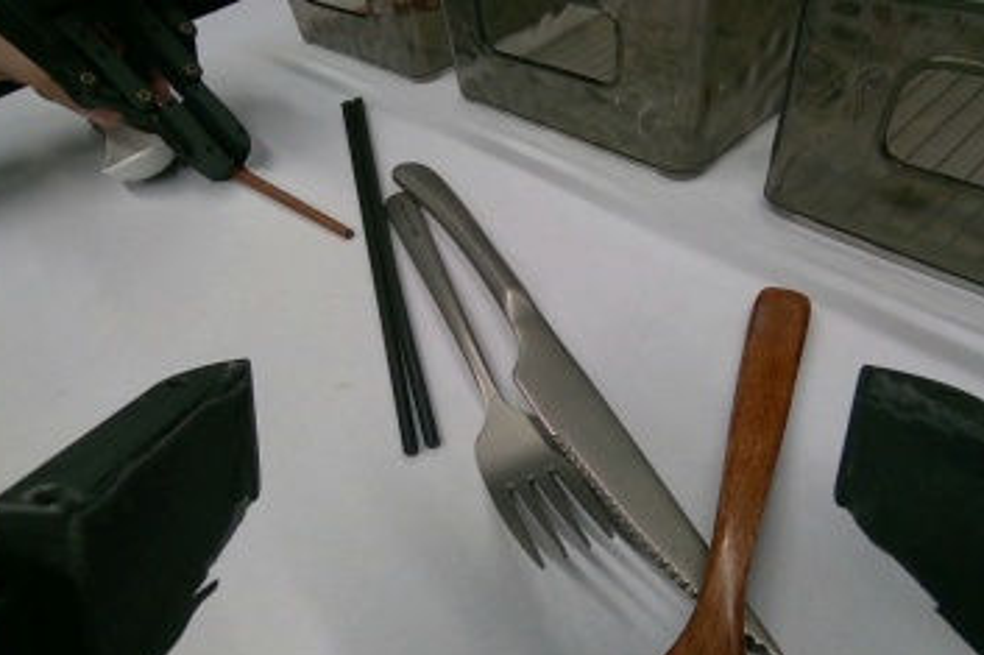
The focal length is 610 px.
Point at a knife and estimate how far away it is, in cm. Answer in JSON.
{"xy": [595, 438], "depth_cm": 16.7}
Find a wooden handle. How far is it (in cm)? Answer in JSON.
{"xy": [781, 338], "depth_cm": 17.5}
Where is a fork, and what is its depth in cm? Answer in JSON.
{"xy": [531, 478], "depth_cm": 16.4}
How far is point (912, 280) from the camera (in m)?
0.187
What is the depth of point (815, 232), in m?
0.209
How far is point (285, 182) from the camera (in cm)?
30.2
